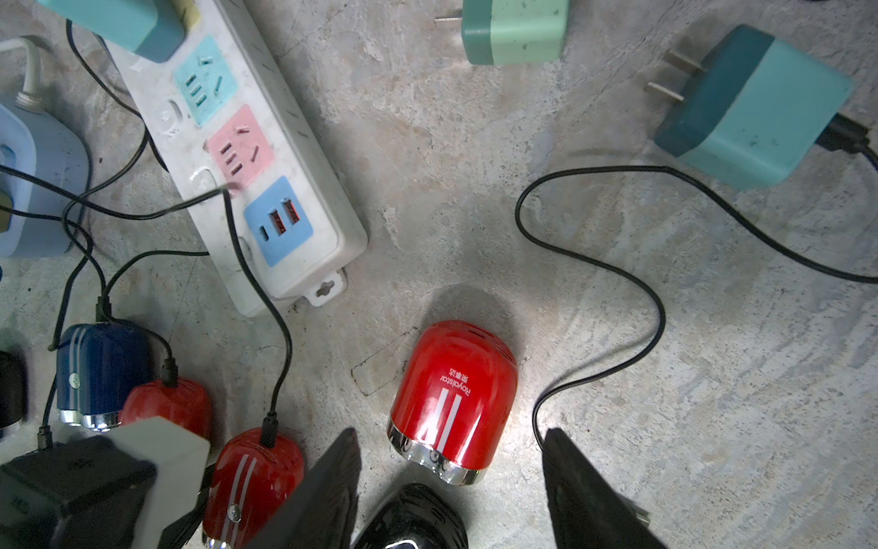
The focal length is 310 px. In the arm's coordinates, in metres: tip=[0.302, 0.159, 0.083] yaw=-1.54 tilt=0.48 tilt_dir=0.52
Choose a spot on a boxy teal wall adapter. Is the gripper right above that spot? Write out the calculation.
Boxy teal wall adapter: at (510, 31)
Spot straight below the gripper: (473, 383)
Offset right in the image ≈ 0.014 m
Offset up in the image ≈ 0.147 m
Image right, in the arm's axes = (cos(yaw), sin(yaw)) = (cos(-1.54), sin(-1.54)) = (0.031, -1.000)
Image up, in the arm's axes = (-sin(yaw), cos(yaw)) = (1.000, 0.031)
Move = offset right × image right + offset up × image up = 0.014 × (0.031, -1.000) + 0.147 × (1.000, 0.031) = (0.147, -0.009) m
Target = tip + move = (0.302, 0.159) + (0.147, -0.009) = (0.449, 0.150) m
Length of the move = √(0.147² + (-0.009)²) = 0.147 m
Lined up (within 0.02 m)? 0.147 ≥ 0.02, so no
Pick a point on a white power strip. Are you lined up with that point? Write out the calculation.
White power strip: at (221, 111)
Spot straight below the gripper: (473, 383)
Offset right in the image ≈ -0.139 m
Offset up in the image ≈ 0.127 m
Image right, in the arm's axes = (cos(yaw), sin(yaw)) = (cos(-1.54), sin(-1.54)) = (0.031, -1.000)
Image up, in the arm's axes = (-sin(yaw), cos(yaw)) = (1.000, 0.031)
Move = offset right × image right + offset up × image up = -0.139 × (0.031, -1.000) + 0.127 × (1.000, 0.031) = (0.123, 0.143) m
Target = tip + move = (0.302, 0.159) + (0.123, 0.143) = (0.425, 0.302) m
Length of the move = √(0.123² + 0.143²) = 0.189 m
Lined up (within 0.02 m)? 0.189 ≥ 0.02, so no
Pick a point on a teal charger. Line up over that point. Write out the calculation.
Teal charger: at (760, 99)
Spot straight below the gripper: (473, 383)
Offset right in the image ≈ 0.106 m
Offset up in the image ≈ 0.111 m
Image right, in the arm's axes = (cos(yaw), sin(yaw)) = (cos(-1.54), sin(-1.54)) = (0.031, -1.000)
Image up, in the arm's axes = (-sin(yaw), cos(yaw)) = (1.000, 0.031)
Move = offset right × image right + offset up × image up = 0.106 × (0.031, -1.000) + 0.111 × (1.000, 0.031) = (0.114, -0.103) m
Target = tip + move = (0.302, 0.159) + (0.114, -0.103) = (0.416, 0.056) m
Length of the move = √(0.114² + (-0.103)²) = 0.154 m
Lined up before moving (within 0.02 m)? 0.154 ≥ 0.02, so no
